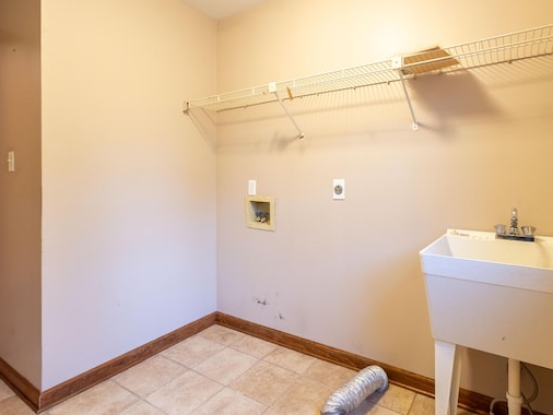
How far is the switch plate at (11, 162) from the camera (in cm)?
183.2
